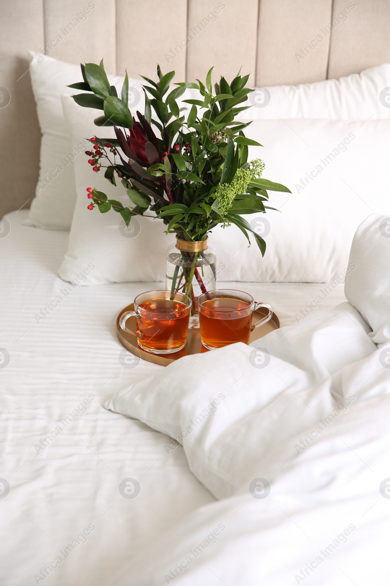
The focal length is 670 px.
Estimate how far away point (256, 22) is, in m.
1.489
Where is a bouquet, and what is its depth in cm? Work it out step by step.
Pixel: (178, 155)
Edge pixels: (81, 69), (264, 241)
Size in the image = sqrt((264 - 81)**2 + (241 - 69)**2) = 251 px
Physical size ~ 38.6 cm
Depth = focal length * physical size / size in the image = 670 * 38.6 / 251 = 103.0 cm
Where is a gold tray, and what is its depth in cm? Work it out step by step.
Pixel: (191, 338)
Edge pixels: (122, 344), (279, 326)
Size in the image = sqrt((279 - 122)**2 + (344 - 326)**2) = 158 px
Physical size ~ 25.4 cm
Depth = focal length * physical size / size in the image = 670 * 25.4 / 158 = 107.7 cm
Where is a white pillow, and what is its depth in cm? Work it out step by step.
Pixel: (107, 225)
Edge pixels: (65, 95), (128, 280)
Size in the image = sqrt((128 - 65)**2 + (280 - 95)**2) = 195 px
Physical size ~ 36.7 cm
Depth = focal length * physical size / size in the image = 670 * 36.7 / 195 = 126.1 cm
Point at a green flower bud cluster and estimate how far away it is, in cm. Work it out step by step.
Pixel: (237, 186)
Edge pixels: (218, 210), (260, 159)
Size in the image = sqrt((260 - 218)**2 + (210 - 159)**2) = 66 px
Physical size ~ 9.8 cm
Depth = focal length * physical size / size in the image = 670 * 9.8 / 66 = 99.5 cm
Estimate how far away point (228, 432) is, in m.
0.803
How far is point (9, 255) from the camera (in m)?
1.342
